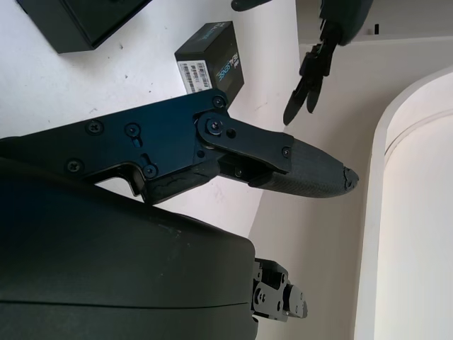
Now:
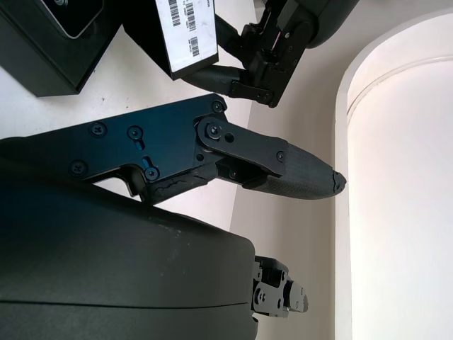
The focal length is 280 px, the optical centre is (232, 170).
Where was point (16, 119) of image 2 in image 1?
[33, 68]
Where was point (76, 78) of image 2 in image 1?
[93, 35]
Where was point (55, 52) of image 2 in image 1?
[77, 3]
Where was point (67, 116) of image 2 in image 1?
[86, 82]
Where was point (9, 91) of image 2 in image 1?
[32, 39]
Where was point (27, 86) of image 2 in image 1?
[49, 37]
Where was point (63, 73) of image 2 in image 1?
[81, 25]
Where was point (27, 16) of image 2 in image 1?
out of view
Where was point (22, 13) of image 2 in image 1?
out of view
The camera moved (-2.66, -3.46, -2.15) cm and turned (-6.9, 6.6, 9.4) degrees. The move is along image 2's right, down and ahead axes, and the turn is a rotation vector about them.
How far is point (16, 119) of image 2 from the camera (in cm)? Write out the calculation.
Same point in image 1: (33, 68)
Lens distortion: small
Corrected for the turn = (33, 68) rotated by (6.9, -6.6, -9.4) degrees = (-52, 58)
Shift in x = -52 - 16 = -68 px
Pixels from centre = -52 - 232 = -284 px
Depth = (focal length × move right - pixels from centre × move ahead) / shift = (280 × (-2.66) - (-284) × (-2.15)) / (-68) = (-744.8 - 610.6) / (-68) = -1355.4 / (-68) = 19.9 cm
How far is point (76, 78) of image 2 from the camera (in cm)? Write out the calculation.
Same point in image 1: (93, 35)
Lens distortion: small
Corrected for the turn = (93, 35) rotated by (6.9, -6.6, -9.4) degrees = (12, 10)
Shift in y = 10 - 78 = -68 px
Pixels from centre = 10 - 170 = -160 px
Depth = (focal length × move down - pixels from centre × move ahead) / shift = (280 × (-3.46) - (-160) × (-2.15)) / (-68) = (-968.8 - 344) / (-68) = -1312.8 / (-68) = 19.3 cm
